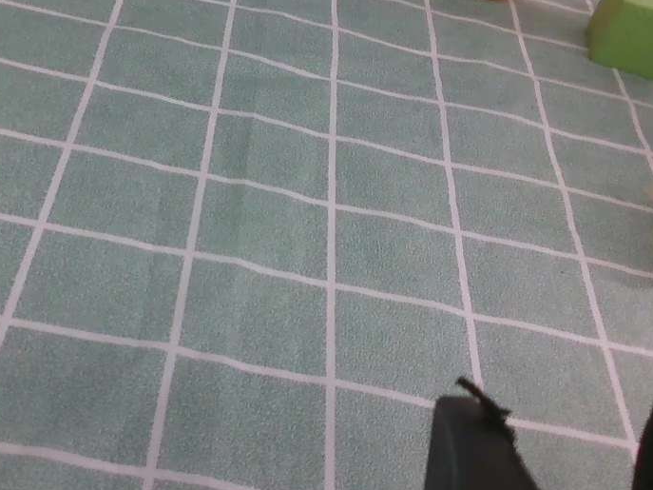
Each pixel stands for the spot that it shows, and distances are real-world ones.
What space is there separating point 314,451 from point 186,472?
0.036m

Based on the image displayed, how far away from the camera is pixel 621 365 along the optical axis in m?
0.295

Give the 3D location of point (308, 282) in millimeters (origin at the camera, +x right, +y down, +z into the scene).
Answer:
(-6, 12, 278)

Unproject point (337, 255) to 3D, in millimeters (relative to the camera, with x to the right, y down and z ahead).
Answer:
(4, 4, 291)

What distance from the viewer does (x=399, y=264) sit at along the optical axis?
0.297 metres

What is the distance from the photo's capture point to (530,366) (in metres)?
0.282

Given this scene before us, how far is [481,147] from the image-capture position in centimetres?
36.1

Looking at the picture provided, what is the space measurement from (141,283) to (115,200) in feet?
0.119

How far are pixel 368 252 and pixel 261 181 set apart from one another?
46 millimetres

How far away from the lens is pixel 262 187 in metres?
0.303

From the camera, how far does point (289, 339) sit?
0.259 metres

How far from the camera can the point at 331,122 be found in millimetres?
343

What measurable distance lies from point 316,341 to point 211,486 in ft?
0.202

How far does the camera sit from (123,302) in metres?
0.249

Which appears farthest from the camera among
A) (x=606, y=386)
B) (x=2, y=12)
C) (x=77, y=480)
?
(x=2, y=12)

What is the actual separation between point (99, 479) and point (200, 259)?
0.084 m

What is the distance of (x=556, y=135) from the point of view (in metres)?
0.384

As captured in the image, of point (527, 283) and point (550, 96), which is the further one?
point (550, 96)

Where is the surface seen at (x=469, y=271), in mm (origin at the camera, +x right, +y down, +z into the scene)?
(49, 9, 305)

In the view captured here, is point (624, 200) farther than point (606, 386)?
Yes

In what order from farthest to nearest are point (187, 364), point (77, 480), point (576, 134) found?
point (576, 134)
point (187, 364)
point (77, 480)

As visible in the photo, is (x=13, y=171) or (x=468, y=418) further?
(x=13, y=171)

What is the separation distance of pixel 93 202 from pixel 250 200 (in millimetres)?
55
